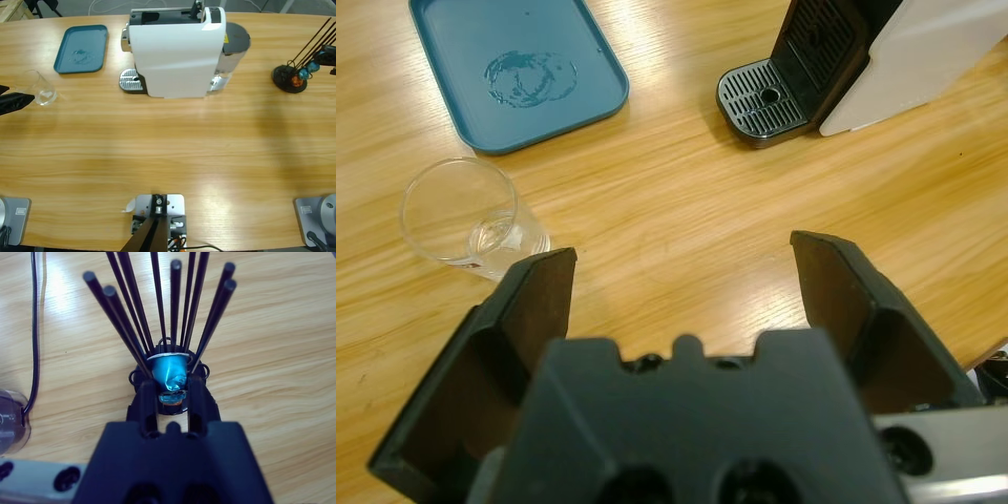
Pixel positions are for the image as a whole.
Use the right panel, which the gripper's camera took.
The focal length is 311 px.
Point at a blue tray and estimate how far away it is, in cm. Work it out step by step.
Pixel: (514, 68)
Edge pixels: (437, 84), (596, 26)
Size in pixels = √((596 − 437)² + (84 − 26)²) = 169 px
Actual size ≈ 17.1 cm
Depth = focal length × actual size / size in pixels = 311 × 17.1 / 169 = 31.5 cm
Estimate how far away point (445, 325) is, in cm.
25.7
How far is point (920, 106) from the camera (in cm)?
36.8
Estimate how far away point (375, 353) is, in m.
0.247
